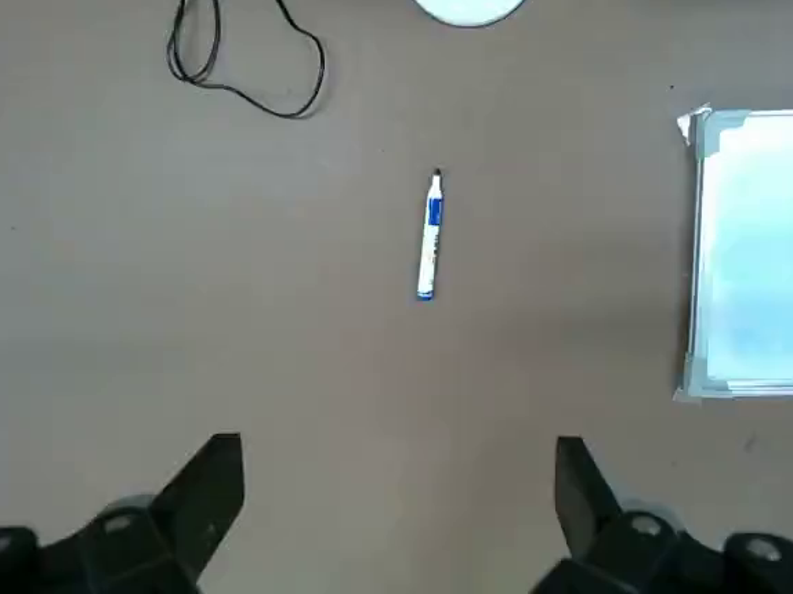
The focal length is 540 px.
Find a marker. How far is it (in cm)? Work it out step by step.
Pixel: (428, 236)
Endpoints: (424, 300), (438, 170)
Size in the image = √((438 - 424)² + (300 - 170)²) = 131 px
Actual size ≈ 13.7 cm
Depth = focal length × actual size / size in the image = 540 × 13.7 / 131 = 56.5 cm
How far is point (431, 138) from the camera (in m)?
0.556
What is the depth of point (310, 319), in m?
0.586
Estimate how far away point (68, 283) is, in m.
0.592
